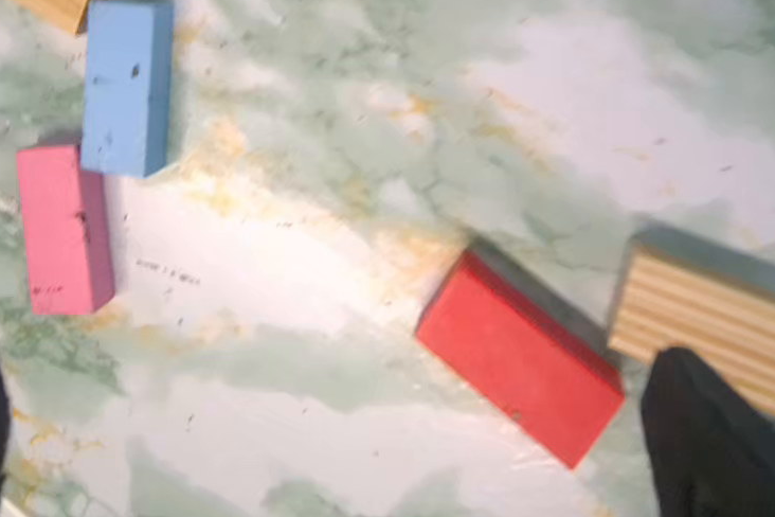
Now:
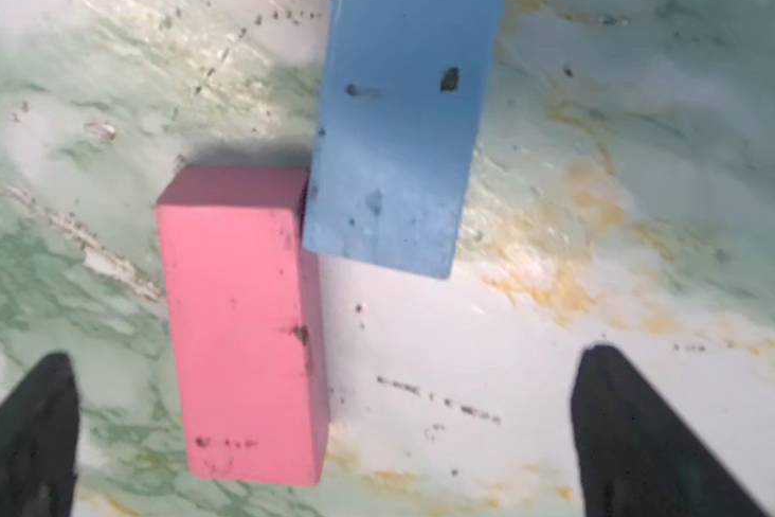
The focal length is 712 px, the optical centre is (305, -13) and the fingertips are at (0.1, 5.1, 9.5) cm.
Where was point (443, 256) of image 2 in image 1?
[140, 164]
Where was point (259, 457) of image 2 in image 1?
[64, 297]
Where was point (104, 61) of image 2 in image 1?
[5, 87]
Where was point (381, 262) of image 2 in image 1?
[115, 171]
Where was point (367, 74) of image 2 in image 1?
[102, 72]
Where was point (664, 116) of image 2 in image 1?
[253, 91]
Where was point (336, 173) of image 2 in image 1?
[92, 125]
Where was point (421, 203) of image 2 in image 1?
[128, 135]
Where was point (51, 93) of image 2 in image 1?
out of view
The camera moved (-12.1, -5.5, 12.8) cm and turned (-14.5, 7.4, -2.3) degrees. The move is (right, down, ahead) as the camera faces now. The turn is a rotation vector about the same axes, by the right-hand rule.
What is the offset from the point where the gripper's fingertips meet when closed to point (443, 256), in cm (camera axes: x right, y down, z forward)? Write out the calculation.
Match in image 1: (140, 164)
Lens distortion: small
Without the rotation = (140, 164) rotated by (14.5, -7.4, 2.3) degrees = (42, -25)
Parallax in x = 42 - 443 = -401 px
Pixels from centre = 42 - 305 = -263 px
Depth = (focal length * move right - pixels from centre * move ahead) / parallax = (712 * (-12.1) - (-263) * 12.8) / (-401) = (-8615.2 - (-3366.4)) / (-401) = -5248.8 / (-401) = 13.1 cm
Right of the camera ≈ 2.5 cm
Down from the camera ≈ 4.6 cm
Offset = (right, down, depth) - fingertips = (2.5, 4.6, 13.1) - (0.1, 5.1, 9.5) = (2.4, -0.5, 3.6) cm
Between the fingers? no
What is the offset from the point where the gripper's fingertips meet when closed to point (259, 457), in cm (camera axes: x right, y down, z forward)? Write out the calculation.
Match in image 1: (64, 297)
Lens distortion: small
Without the rotation = (64, 297) rotated by (14.5, -7.4, 2.3) degrees = (-31, 99)
Parallax in y = 99 - 457 = -358 px
Pixels from centre = 99 - (-13) = 112 px
Depth = (focal length * move down - pixels from centre * move ahead) / parallax = (712 * (-5.5) - 112 * 12.8) / (-358) = (-3916 - 1433.6) / (-358) = -5349.6 / (-358) = 14.9 cm
Right of the camera ≈ -1.0 cm
Down from the camera ≈ 9.2 cm
Offset = (right, down, depth) - fingertips = (-1.0, 9.2, 14.9) - (0.1, 5.1, 9.5) = (-1.1, 4.1, 5.4) cm
Between the fingers? no
